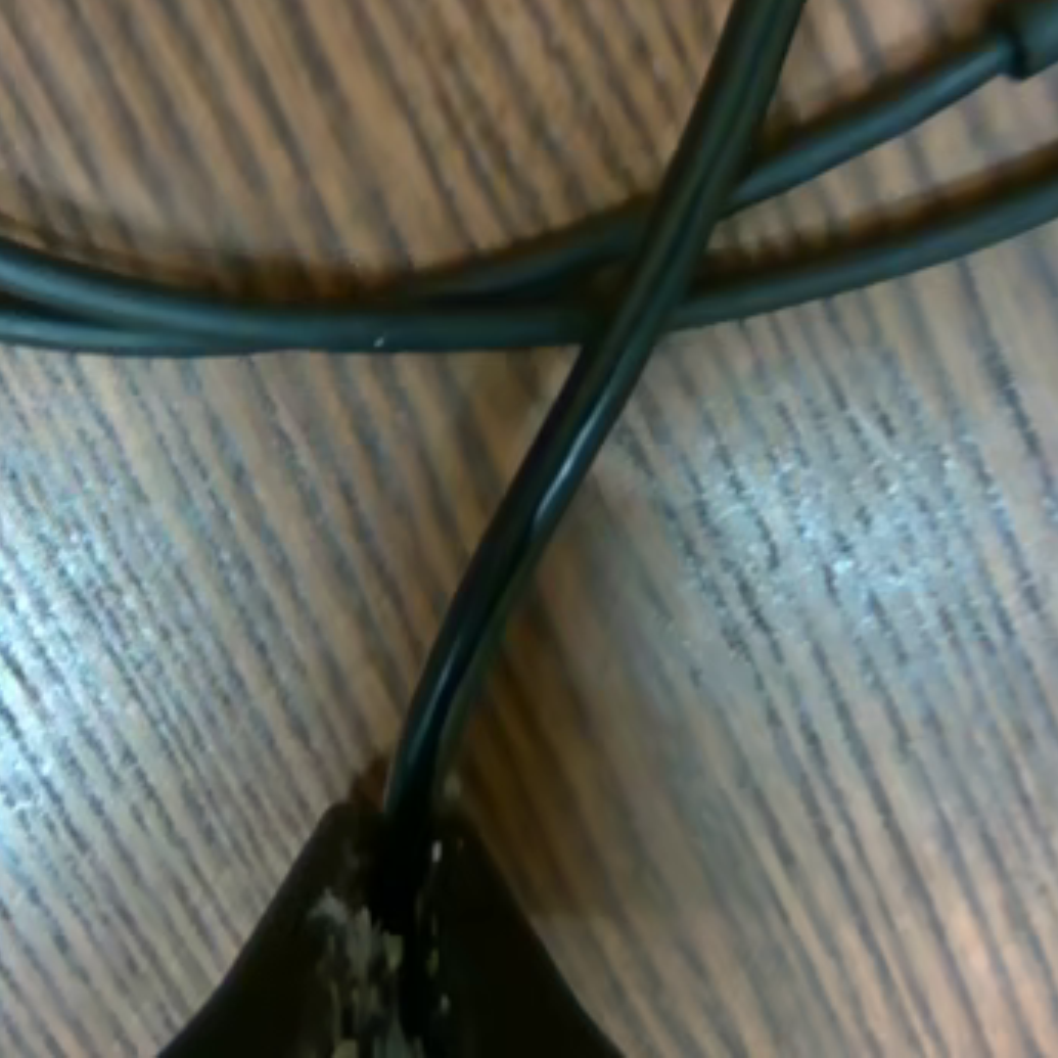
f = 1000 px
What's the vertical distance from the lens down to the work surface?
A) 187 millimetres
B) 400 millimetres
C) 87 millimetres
C

